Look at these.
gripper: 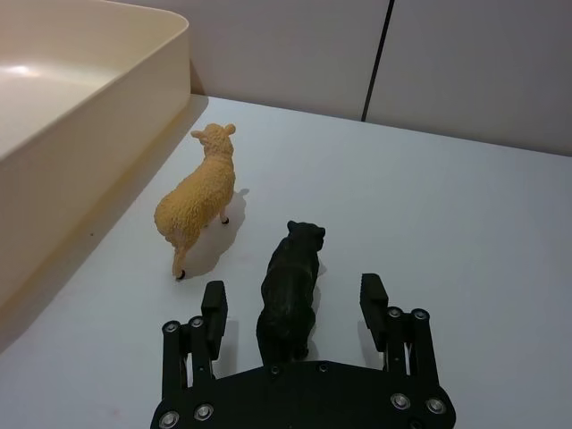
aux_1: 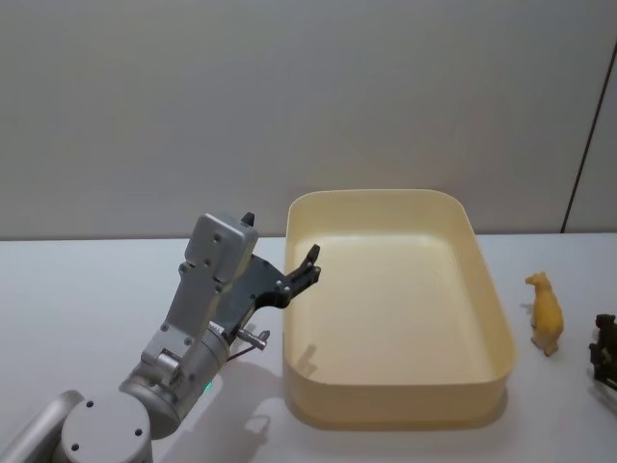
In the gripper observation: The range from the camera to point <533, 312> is 232 mm.
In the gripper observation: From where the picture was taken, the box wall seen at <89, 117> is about 212 mm away.
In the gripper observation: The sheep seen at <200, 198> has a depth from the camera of 202 mm.
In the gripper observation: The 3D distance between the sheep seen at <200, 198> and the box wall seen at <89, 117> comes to 87 mm.
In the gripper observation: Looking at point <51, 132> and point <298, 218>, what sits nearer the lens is point <51, 132>.
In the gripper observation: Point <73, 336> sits 188 mm from the camera.
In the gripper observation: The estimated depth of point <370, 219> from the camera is 289 mm.
